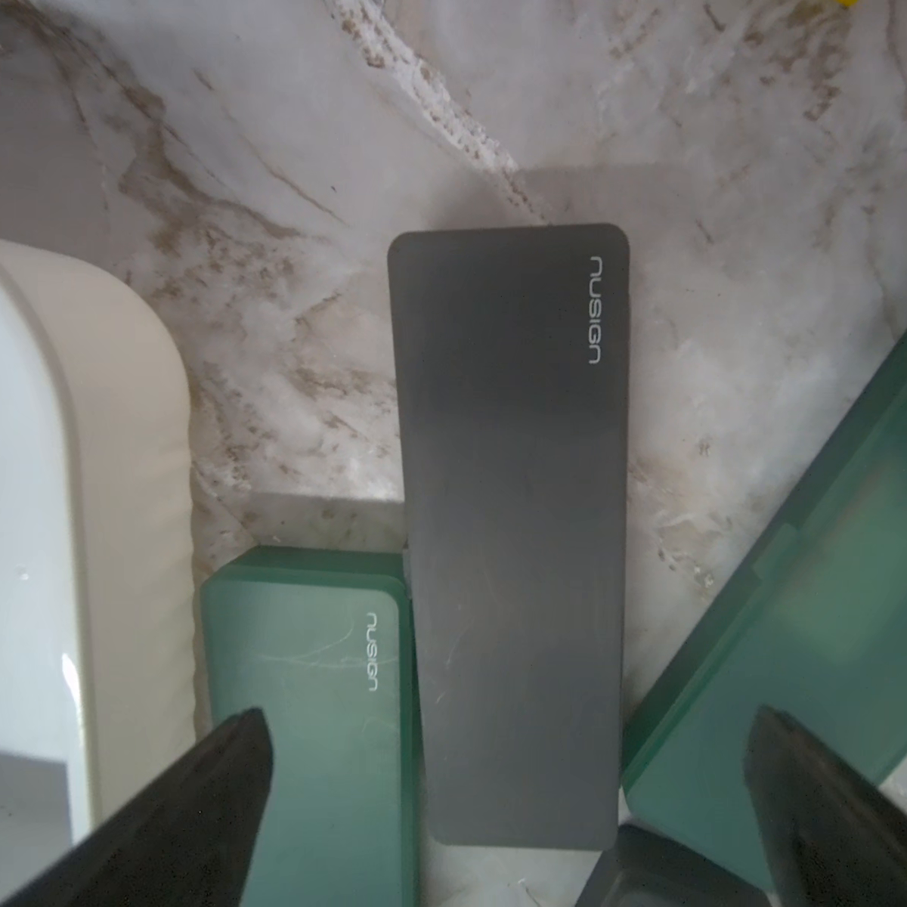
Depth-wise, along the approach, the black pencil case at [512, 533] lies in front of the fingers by 0.071 metres.
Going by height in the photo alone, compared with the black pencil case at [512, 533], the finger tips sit lower.
